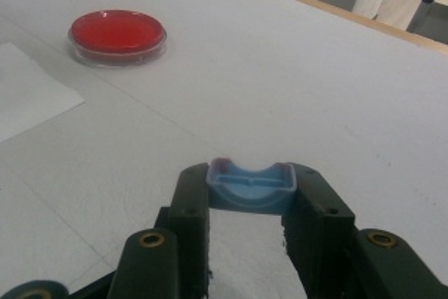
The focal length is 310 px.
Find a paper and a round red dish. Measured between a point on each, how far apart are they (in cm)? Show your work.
Paper: pixel (17, 97), depth ≈ 21.1 cm
Round red dish: pixel (117, 36), depth ≈ 25.7 cm
Offset across the image ≈ 8.0 cm
Depth offset = 25.7 - 21.1 = 4.6 cm
Total distance = sqrt(offset across the image^2 + depth offset^2) = sqrt(8.0^2 + 4.6^2) = 9.2 cm
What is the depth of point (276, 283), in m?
0.14
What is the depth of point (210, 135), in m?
0.20
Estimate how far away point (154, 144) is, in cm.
19.4
